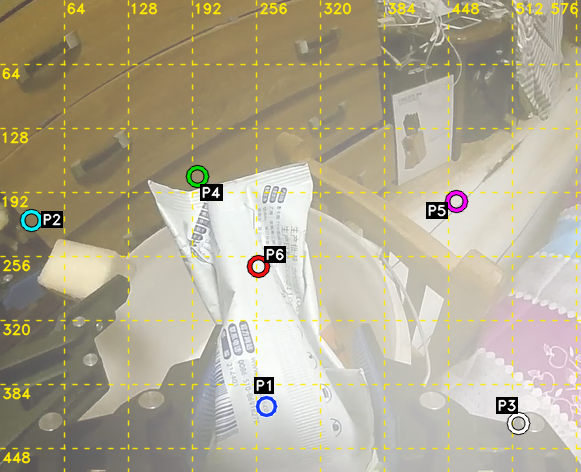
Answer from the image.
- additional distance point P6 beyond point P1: 0.8 inches.
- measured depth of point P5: 36.6 inches.
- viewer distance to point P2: 18.0 inches.
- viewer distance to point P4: 24.9 inches.
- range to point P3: 2.5 inches.
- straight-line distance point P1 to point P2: 22.1 inches.
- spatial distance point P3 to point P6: 3.5 inches.
